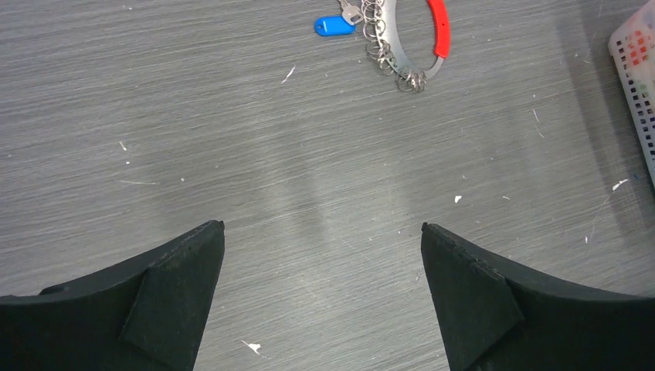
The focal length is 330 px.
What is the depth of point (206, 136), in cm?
35.1
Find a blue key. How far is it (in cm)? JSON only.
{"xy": [330, 26], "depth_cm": 37.6}
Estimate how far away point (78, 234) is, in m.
0.33
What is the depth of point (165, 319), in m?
0.09
